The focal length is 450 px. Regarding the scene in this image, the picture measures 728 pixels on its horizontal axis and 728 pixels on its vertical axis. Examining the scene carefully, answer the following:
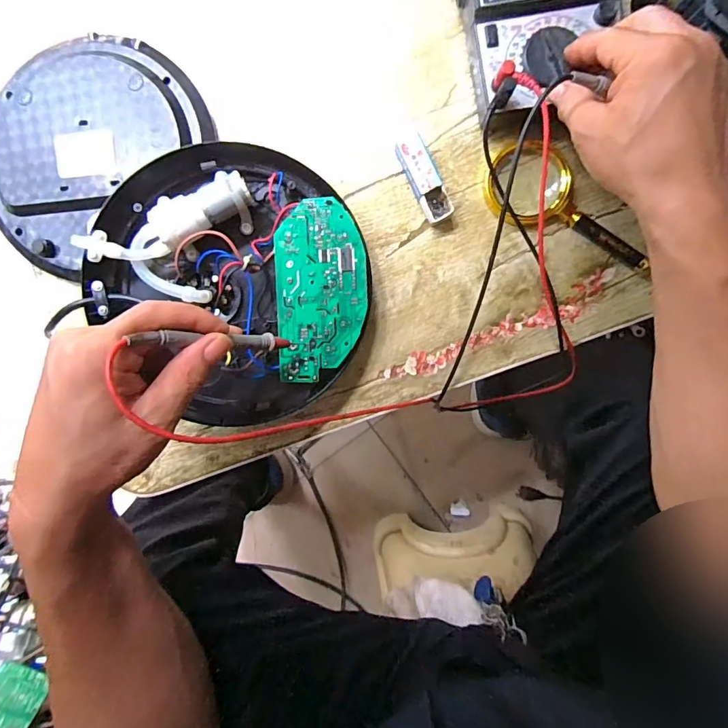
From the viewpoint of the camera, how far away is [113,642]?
29.5 centimetres

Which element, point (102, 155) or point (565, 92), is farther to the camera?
point (102, 155)

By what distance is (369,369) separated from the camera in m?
0.40

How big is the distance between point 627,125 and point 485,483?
0.74 m

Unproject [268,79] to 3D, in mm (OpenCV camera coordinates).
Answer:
(-87, -262, 399)

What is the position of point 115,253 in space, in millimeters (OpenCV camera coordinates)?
(-191, -86, 341)

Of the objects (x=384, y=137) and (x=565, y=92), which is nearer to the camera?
(x=565, y=92)

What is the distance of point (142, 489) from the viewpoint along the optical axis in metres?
0.42

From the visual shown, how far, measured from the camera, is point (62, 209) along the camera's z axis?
1.293ft

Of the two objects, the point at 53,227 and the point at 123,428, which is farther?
the point at 53,227

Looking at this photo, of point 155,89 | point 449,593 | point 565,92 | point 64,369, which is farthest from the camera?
point 449,593

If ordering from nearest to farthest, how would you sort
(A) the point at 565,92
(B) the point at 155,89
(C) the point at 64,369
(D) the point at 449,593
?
(C) the point at 64,369, (A) the point at 565,92, (B) the point at 155,89, (D) the point at 449,593

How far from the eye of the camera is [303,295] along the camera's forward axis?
0.36 meters

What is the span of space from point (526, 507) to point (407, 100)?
2.451 ft

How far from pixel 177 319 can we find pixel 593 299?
0.33 meters

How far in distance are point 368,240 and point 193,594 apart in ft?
1.17

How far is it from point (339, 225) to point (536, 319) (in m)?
0.19

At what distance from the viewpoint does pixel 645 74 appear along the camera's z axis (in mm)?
257

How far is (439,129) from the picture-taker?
1.250 feet

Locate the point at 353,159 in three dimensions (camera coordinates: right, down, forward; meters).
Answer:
(-0.009, -0.183, 0.391)

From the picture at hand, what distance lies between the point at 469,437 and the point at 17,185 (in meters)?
0.77

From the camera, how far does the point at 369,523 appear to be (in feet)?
2.99

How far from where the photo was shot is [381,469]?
90.2 centimetres
